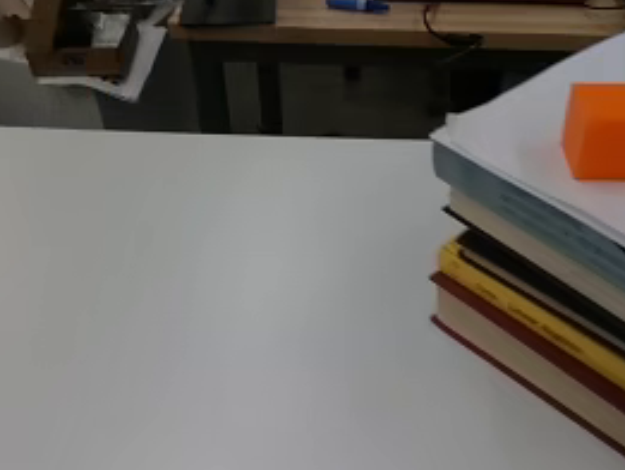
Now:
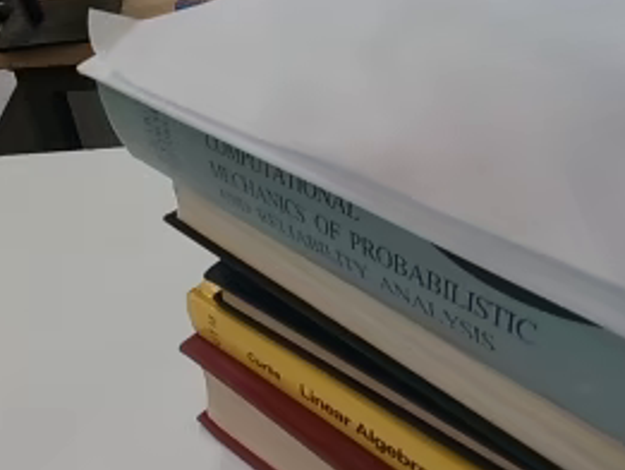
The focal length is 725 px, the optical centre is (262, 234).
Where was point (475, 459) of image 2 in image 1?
[606, 343]
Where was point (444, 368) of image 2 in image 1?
[606, 297]
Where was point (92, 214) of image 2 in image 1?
[331, 186]
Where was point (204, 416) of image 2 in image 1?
[434, 317]
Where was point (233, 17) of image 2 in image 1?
[510, 118]
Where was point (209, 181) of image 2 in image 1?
[496, 200]
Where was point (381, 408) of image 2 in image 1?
[557, 317]
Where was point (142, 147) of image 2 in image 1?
[452, 176]
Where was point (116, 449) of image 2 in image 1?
[382, 329]
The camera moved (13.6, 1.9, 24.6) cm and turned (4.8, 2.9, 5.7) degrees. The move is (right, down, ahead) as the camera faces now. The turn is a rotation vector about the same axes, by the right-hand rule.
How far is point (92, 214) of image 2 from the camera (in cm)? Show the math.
Match in image 1: (331, 186)
Lens distortion: small
Without the rotation = (331, 186) rotated by (-4.8, -2.9, -5.7) degrees = (292, 242)
Disparity in x = 292 - 92 = 200 px
Pixels from centre = 292 - 262 = 30 px
Depth = (focal length * move right - pixels from centre * move ahead) / disparity = (725 * 13.6 - 30 * 24.6) / 200 = (9860 - 738) / 200 = 9122 / 200 = 45.6 cm
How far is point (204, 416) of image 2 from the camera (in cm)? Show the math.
Match in image 1: (434, 317)
Lens distortion: small
Without the rotation = (434, 317) rotated by (-4.8, -2.9, -5.7) degrees = (408, 362)
Disparity in x = 408 - 204 = 204 px
Pixels from centre = 408 - 262 = 146 px
Depth = (focal length * move right - pixels from centre * move ahead) / disparity = (725 * 13.6 - 146 * 24.6) / 204 = (9860 - 3591.6) / 204 = 6268.4 / 204 = 30.7 cm
